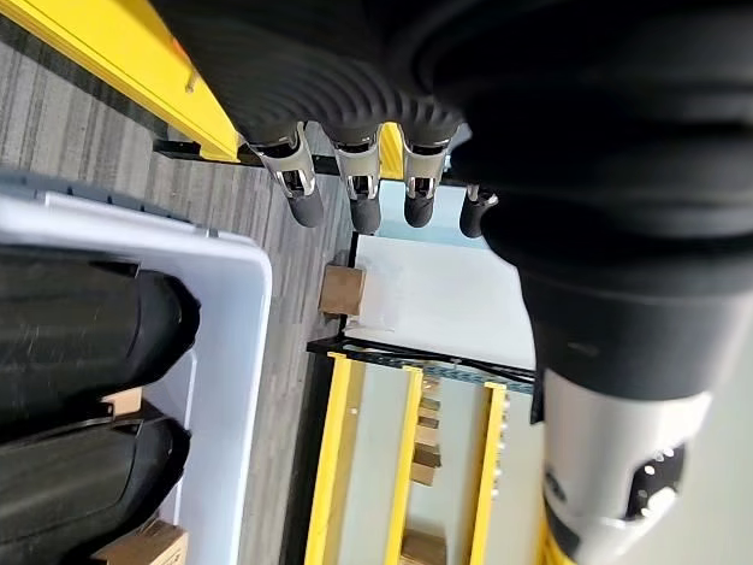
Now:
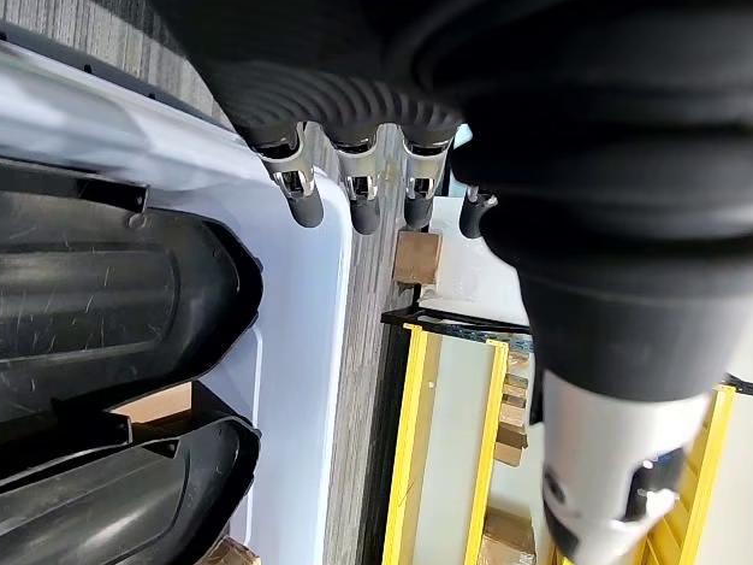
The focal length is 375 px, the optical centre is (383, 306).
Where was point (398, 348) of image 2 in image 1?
[322, 377]
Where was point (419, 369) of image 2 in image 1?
[342, 396]
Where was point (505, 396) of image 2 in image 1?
[420, 418]
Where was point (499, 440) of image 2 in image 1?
[415, 460]
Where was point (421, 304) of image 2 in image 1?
[346, 333]
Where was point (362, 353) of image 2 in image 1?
[286, 381]
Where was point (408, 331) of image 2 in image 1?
[331, 360]
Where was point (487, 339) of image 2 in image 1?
[404, 365]
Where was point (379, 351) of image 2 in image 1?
[303, 379]
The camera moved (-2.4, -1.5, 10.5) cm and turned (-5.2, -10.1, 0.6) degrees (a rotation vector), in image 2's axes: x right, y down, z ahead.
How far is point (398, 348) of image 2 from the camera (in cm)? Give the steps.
Same point in image 1: (322, 377)
Lens distortion: small
Without the rotation = (322, 377) rotated by (5.2, 10.1, -0.6) degrees = (390, 342)
Shift in x = 390 - 398 = -8 px, too small to triangulate
Estimated depth ≈ 130.0 cm
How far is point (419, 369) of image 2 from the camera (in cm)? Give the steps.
Same point in image 1: (342, 396)
Lens distortion: small
Without the rotation = (342, 396) rotated by (5.2, 10.1, -0.6) degrees = (409, 360)
Shift in x = 409 - 419 = -10 px
Pixels from centre = 409 - 383 = 26 px
Depth = (focal length × move right - pixels from centre × move ahead) / shift = (375 × (-2.4) - 26 × 10.5) / (-10) = (-900 - 273) / (-10) = -1173 / (-10) = 117.3 cm
